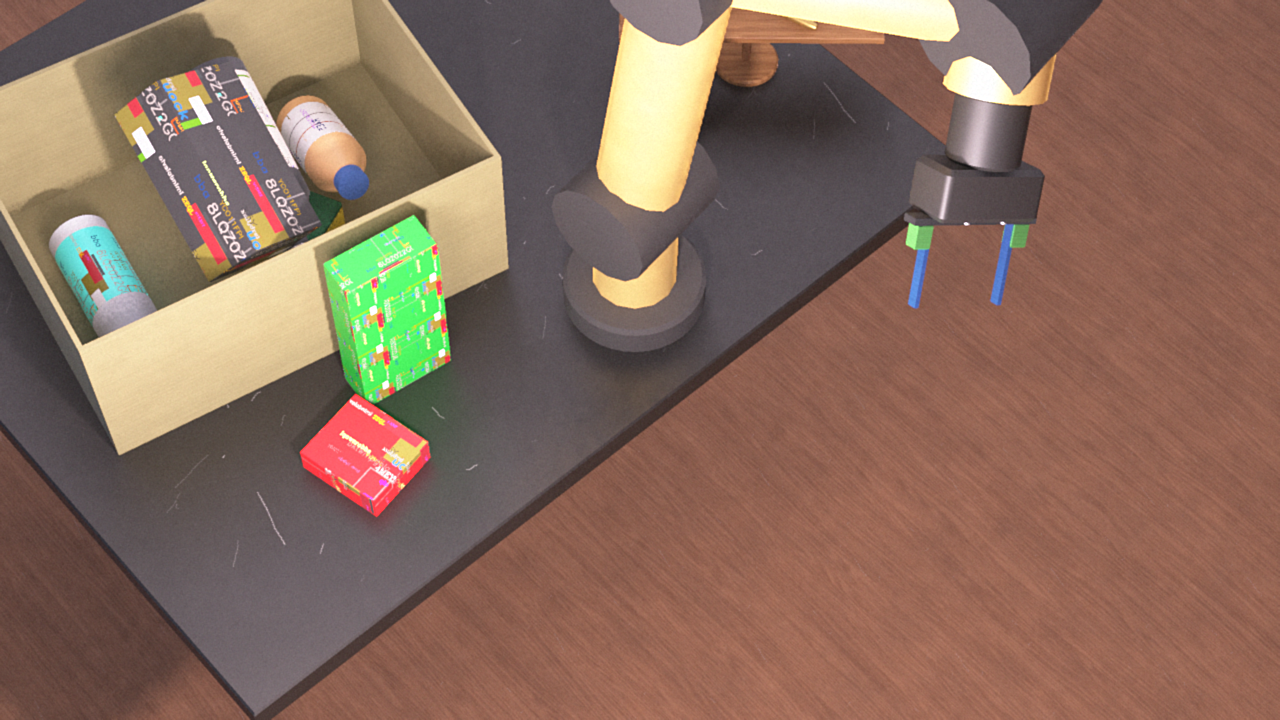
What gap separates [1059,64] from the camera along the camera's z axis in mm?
3015

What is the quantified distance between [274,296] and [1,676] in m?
0.880

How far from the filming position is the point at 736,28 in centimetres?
206.2

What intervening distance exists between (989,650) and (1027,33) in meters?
1.162

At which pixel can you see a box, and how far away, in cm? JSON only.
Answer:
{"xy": [217, 169], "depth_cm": 182.3}

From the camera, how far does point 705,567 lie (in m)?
2.574

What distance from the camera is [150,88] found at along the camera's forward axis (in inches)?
71.57

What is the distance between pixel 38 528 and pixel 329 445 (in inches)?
33.88

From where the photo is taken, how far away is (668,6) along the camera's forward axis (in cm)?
153.9

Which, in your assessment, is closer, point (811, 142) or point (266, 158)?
point (266, 158)

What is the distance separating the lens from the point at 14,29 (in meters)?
3.024

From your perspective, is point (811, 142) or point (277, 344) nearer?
point (277, 344)

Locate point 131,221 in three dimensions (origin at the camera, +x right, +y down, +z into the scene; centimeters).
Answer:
(-48.8, -13.3, 203.6)

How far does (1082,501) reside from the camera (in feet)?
8.632

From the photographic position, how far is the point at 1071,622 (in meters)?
2.541

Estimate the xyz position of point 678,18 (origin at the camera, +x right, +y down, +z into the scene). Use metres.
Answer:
(0.028, -0.248, 1.541)

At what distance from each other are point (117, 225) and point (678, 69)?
66.9 cm

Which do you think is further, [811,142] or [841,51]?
[841,51]
